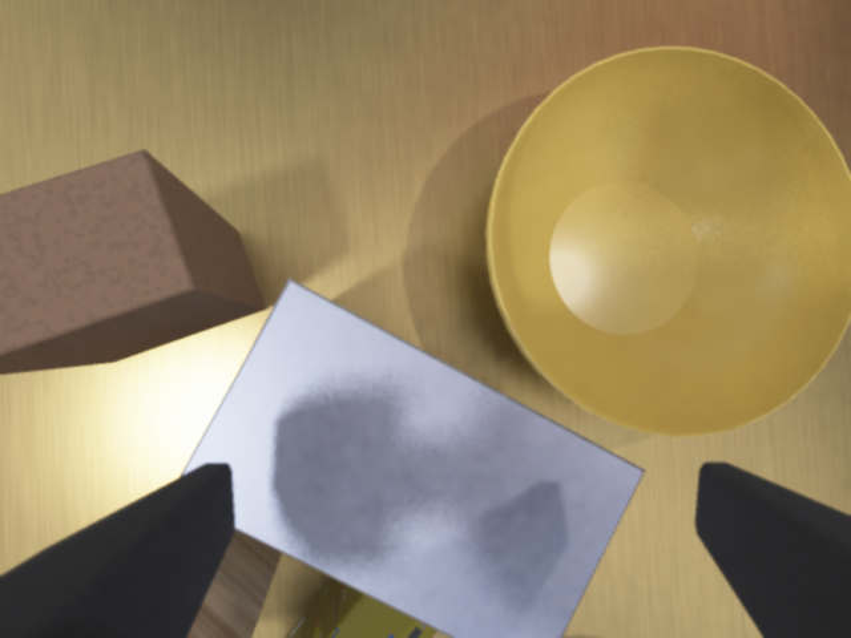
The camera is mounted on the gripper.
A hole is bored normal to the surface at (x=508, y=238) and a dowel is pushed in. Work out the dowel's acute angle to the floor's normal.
~47°
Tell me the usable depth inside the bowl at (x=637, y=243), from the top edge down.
~2.3 inches
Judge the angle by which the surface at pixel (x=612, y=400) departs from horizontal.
~56°
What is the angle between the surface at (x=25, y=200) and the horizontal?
~0°
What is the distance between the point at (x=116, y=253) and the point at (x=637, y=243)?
~9.8 inches
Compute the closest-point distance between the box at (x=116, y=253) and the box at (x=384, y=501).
~0.9 inches
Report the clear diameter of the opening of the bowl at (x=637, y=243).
~6.5 inches
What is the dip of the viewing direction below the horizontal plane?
~84°
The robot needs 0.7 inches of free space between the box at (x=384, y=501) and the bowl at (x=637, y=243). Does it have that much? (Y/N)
N
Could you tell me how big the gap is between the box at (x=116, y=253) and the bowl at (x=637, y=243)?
~3.9 inches
